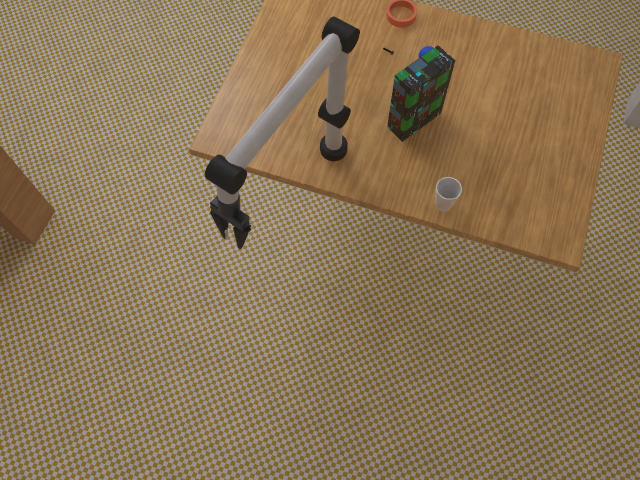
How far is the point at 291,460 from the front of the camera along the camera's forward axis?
2.31 meters

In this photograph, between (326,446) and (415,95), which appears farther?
(326,446)

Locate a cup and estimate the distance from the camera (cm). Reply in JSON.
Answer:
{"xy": [447, 190], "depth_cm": 166.9}

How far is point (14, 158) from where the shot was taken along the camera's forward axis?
2851 mm

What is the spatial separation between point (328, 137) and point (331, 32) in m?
0.36

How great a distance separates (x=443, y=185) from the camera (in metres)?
1.65

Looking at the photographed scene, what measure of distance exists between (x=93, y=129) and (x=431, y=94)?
1.82 m

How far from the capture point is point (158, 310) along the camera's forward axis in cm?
255.3

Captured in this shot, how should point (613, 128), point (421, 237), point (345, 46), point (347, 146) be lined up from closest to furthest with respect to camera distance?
point (345, 46), point (347, 146), point (421, 237), point (613, 128)

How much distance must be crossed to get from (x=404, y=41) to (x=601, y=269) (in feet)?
4.36

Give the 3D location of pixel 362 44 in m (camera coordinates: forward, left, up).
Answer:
(1.913, -0.126, 0.581)

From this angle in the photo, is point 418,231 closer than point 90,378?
No

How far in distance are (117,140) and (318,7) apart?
4.296 ft

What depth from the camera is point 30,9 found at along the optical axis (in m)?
3.21

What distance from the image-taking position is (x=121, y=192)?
2.77 meters

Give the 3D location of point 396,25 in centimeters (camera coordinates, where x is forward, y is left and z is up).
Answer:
(193.5, -23.0, 64.5)

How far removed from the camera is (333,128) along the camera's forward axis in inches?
64.10

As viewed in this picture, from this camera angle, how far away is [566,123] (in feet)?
5.87
